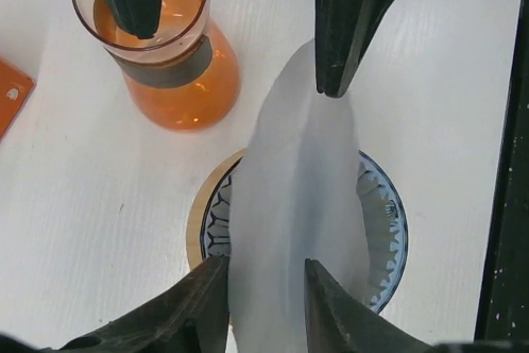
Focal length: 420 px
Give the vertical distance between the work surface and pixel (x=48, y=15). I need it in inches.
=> 0.0 inches
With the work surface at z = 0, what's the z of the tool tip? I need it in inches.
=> 7.4 inches
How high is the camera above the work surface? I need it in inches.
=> 13.3 inches
